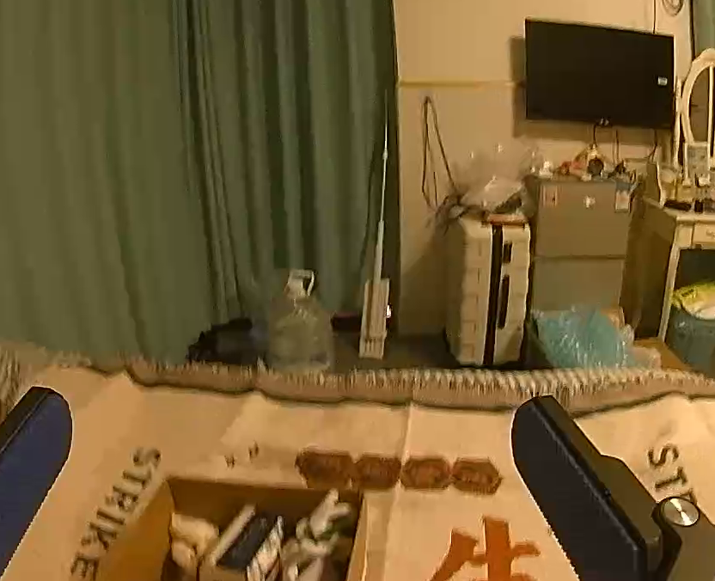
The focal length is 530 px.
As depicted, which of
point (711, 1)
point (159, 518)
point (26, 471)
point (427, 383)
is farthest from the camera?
point (711, 1)

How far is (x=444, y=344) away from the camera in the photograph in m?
2.384

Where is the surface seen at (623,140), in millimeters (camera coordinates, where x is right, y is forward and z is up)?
(1191, 2064, 624)

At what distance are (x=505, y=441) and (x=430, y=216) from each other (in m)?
1.688

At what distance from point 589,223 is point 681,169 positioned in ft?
2.025

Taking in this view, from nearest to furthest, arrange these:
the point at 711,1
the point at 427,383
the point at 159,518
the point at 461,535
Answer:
the point at 159,518 → the point at 461,535 → the point at 427,383 → the point at 711,1

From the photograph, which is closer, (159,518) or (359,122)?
(159,518)

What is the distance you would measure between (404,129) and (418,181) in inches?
9.29

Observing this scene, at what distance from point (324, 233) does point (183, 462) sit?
1.793m

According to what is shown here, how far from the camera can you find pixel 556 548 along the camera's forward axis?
0.530 metres

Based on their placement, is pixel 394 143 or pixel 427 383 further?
pixel 394 143

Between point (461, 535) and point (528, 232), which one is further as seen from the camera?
point (528, 232)

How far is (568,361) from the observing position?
63.40 inches

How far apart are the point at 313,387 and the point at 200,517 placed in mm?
323

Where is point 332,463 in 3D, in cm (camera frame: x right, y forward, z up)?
(-2.9, 66.8, -22.7)

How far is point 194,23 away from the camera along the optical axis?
204.9 cm

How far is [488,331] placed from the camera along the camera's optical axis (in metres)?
2.024

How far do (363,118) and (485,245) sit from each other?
80.5 centimetres

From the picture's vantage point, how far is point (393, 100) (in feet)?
7.113

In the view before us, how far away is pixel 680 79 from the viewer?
6.317 ft

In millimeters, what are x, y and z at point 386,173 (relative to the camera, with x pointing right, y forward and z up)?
(130, 2277, 508)

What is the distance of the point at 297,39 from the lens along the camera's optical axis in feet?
6.991

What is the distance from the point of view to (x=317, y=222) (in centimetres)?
237.5
